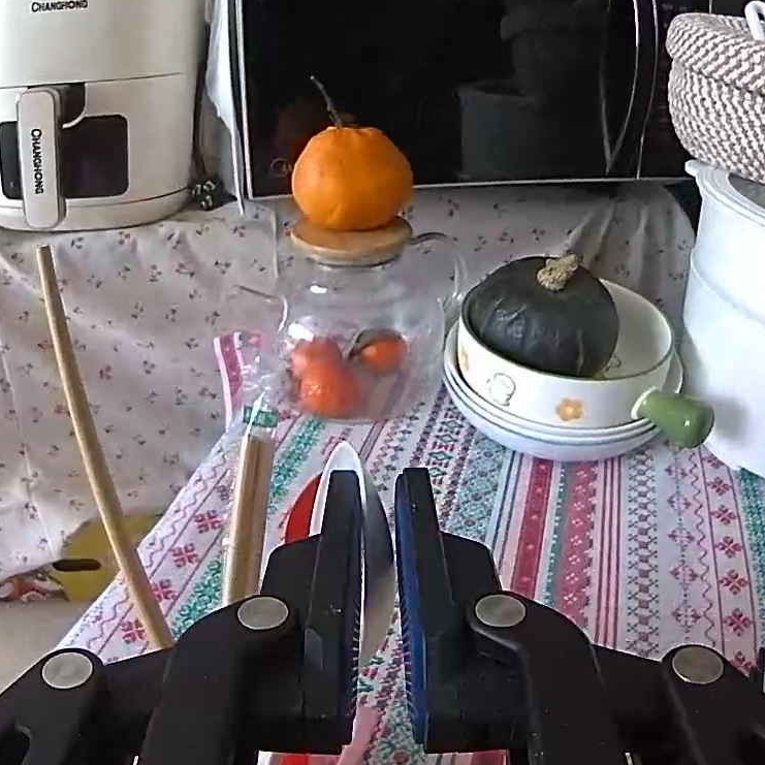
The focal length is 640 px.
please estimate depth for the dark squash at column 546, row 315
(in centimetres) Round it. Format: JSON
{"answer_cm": 39}
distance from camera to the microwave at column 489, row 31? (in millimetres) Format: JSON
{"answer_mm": 490}
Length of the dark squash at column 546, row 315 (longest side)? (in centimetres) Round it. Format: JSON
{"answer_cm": 10}
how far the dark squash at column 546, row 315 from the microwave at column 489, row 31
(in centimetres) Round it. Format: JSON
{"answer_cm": 26}
